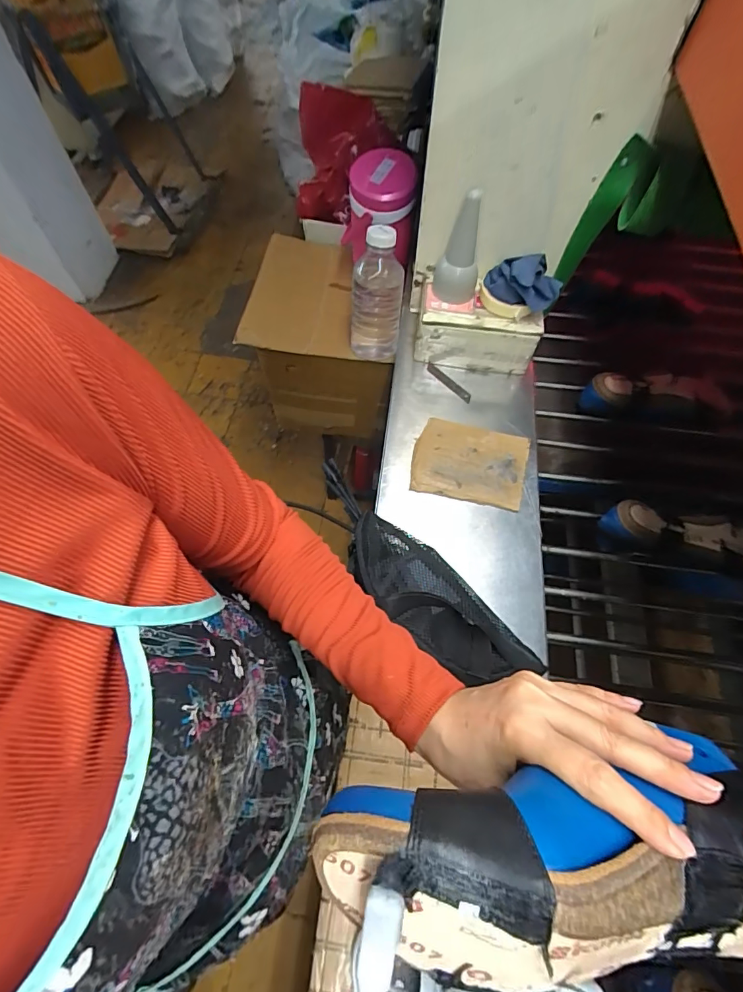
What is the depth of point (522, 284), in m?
0.645
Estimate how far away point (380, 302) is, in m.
0.762
